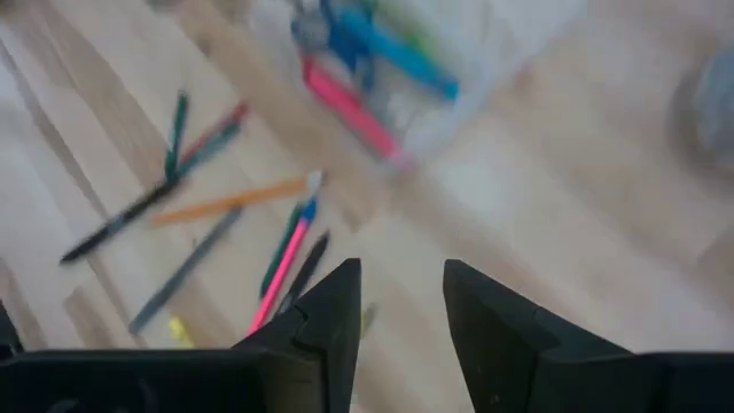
If the picture were flipped upside down, would the black pen at (306, 271) be above the pink pen at (337, 96)?
A. yes B. no
A
If the image is revealed gradually from the bottom up, which of the black pen at (306, 271) or the pink pen at (337, 96) appears first?
A. the black pen B. the pink pen
A
